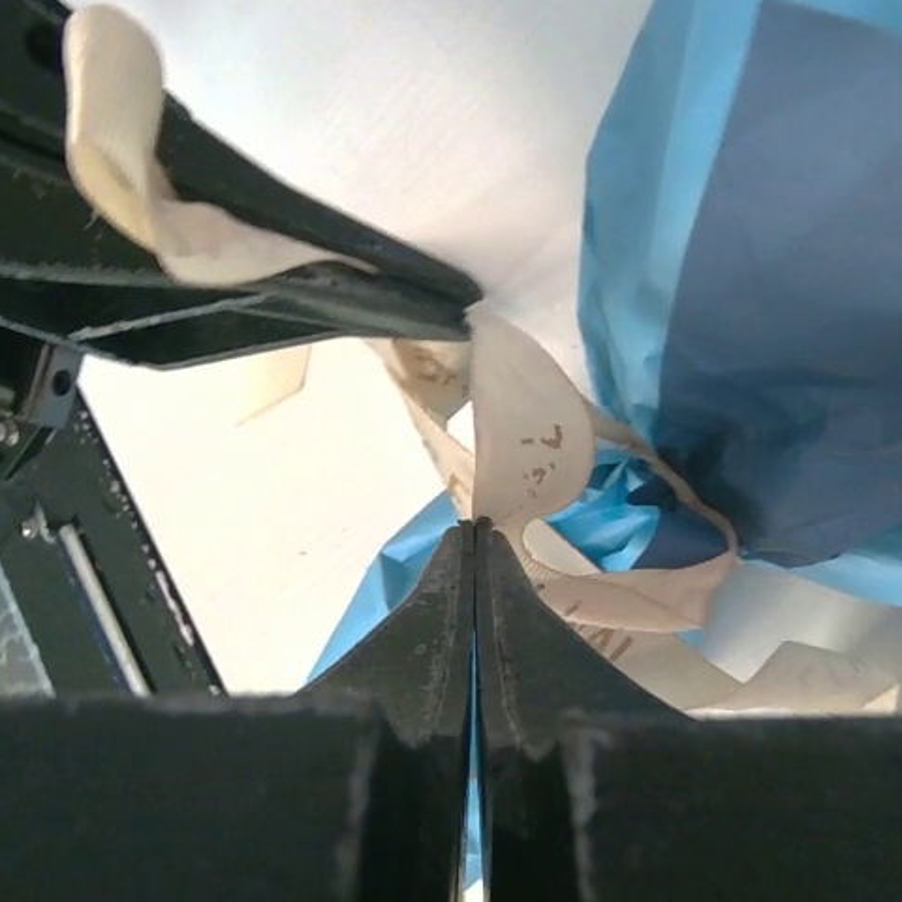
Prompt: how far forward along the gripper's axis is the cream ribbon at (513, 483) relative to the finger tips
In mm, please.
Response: about 7 mm

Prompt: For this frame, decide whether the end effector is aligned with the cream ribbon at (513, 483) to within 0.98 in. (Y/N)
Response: Y

